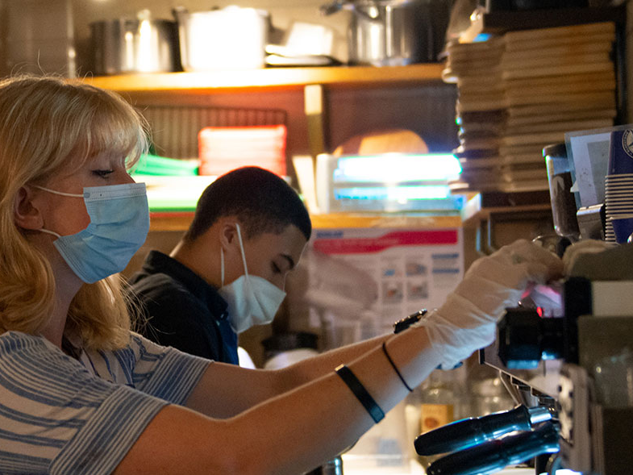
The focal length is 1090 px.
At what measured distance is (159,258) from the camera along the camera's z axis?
99.2 inches

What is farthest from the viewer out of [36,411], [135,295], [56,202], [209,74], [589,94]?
[209,74]

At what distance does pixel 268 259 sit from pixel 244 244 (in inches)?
2.9

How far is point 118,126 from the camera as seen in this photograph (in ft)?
5.36

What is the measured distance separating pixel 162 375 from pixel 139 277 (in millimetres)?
749

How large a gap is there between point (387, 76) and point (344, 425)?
2721 millimetres

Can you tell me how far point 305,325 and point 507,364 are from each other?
9.92ft

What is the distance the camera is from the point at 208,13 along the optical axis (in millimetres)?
3900

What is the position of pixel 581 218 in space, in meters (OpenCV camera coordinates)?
(0.41, -0.03, 1.73)

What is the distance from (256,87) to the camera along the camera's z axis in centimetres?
398

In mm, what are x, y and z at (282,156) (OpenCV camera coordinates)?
(-126, -295, 3995)

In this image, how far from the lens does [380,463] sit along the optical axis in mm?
3608

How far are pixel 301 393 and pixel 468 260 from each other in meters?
3.02

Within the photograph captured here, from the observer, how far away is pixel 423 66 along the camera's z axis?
12.7 ft

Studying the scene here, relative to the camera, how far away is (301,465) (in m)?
1.28

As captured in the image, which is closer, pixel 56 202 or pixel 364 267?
pixel 56 202

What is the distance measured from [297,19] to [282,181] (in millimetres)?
1705

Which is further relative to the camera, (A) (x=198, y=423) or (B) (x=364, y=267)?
(B) (x=364, y=267)

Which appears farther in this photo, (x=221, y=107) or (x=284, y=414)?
(x=221, y=107)

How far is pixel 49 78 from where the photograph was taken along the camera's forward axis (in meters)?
1.59

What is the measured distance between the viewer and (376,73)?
3882 millimetres

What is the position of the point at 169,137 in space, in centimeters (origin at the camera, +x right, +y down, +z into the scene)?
(-57, -39, 423)

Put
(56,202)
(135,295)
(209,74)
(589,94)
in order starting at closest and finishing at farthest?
1. (56,202)
2. (135,295)
3. (589,94)
4. (209,74)
